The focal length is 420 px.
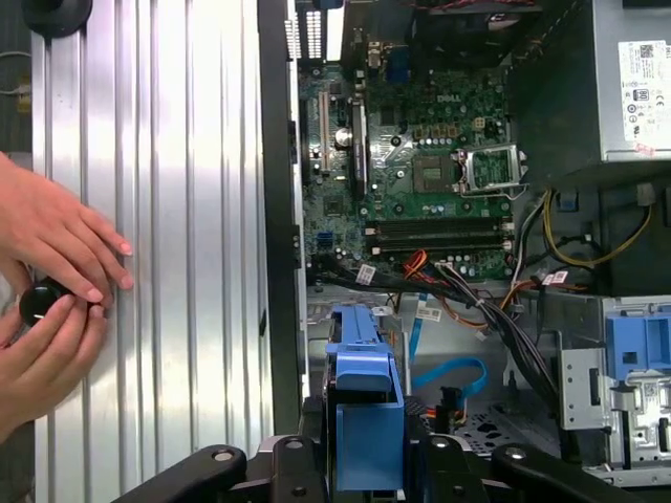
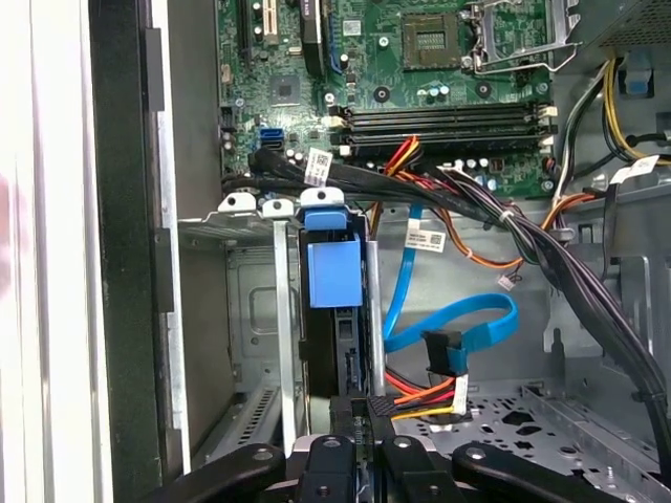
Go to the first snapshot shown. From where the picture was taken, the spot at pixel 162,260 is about 467 millimetres away.
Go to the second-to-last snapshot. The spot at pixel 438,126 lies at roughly 455 millimetres from the camera.
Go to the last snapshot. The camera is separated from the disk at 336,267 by 166 millimetres.
